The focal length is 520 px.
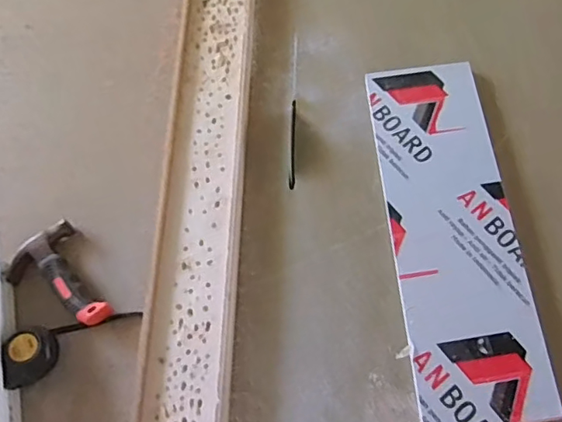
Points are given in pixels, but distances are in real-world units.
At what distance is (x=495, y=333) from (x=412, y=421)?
0.505 ft

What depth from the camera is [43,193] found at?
0.84 meters

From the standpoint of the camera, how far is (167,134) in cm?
82.8

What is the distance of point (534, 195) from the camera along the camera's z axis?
0.71 metres

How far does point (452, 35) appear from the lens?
0.86 m

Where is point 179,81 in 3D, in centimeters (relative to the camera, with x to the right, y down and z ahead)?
(-14.8, -19.6, 86.9)

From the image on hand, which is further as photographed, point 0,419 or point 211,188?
point 211,188

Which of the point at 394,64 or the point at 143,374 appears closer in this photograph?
the point at 143,374

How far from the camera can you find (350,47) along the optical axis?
0.88 m

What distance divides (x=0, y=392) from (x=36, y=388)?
42 mm

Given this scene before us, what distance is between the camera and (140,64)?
906 mm

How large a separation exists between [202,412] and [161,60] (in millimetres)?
551

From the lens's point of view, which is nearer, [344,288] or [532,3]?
[344,288]

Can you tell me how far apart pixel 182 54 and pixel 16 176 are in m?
0.31

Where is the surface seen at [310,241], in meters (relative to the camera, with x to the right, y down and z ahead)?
(0.046, 0.044, 0.742)

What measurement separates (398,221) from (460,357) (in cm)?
20.4

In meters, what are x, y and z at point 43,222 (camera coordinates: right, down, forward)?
(-0.330, 0.021, 0.815)

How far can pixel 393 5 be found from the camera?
916 mm

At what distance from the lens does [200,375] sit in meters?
0.67

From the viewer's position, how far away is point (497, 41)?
826 millimetres

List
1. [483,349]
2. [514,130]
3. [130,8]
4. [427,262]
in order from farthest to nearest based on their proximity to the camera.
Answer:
[130,8]
[514,130]
[427,262]
[483,349]

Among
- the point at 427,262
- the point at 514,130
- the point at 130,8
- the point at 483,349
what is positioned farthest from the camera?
the point at 130,8

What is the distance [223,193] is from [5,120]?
0.38m
